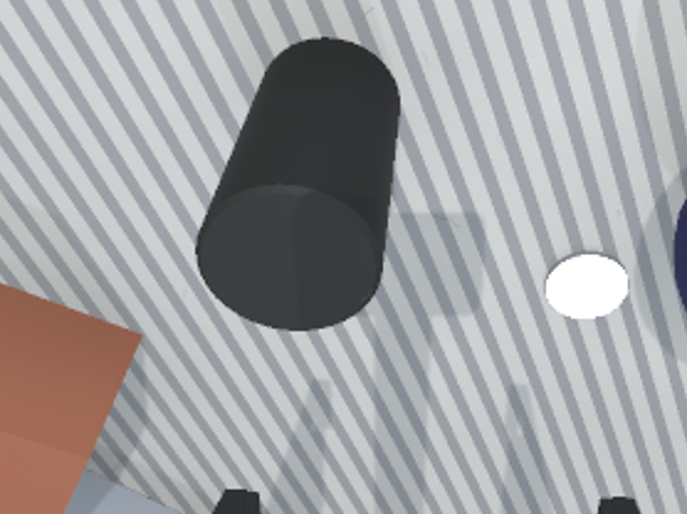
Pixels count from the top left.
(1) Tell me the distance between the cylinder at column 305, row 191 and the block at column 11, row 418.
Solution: 4.8 inches
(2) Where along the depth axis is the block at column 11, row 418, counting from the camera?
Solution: 9.1 inches
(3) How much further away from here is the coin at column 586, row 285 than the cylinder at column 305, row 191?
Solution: 3.3 inches
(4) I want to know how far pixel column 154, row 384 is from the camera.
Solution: 11.0 inches
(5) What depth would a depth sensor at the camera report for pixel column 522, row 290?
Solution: 9.5 inches
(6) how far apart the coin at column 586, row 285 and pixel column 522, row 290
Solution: 0.7 inches
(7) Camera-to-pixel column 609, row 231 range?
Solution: 8.9 inches
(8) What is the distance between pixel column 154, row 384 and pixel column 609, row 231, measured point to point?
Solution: 5.8 inches
